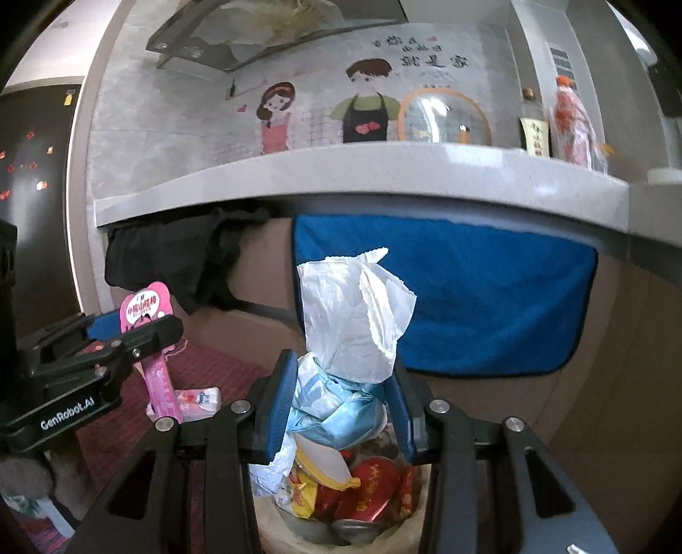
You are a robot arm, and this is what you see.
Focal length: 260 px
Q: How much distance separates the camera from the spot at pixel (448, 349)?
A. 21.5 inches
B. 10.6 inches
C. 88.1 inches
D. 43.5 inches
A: B
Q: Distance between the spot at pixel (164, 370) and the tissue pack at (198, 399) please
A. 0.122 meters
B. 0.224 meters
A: B
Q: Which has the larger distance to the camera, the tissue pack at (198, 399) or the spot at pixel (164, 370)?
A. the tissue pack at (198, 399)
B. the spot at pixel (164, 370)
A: A
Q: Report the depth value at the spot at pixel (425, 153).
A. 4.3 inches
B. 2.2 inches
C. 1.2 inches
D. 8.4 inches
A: D
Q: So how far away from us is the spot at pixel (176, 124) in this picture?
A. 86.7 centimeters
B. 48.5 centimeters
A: A
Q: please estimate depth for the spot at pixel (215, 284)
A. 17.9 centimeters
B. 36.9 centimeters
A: B
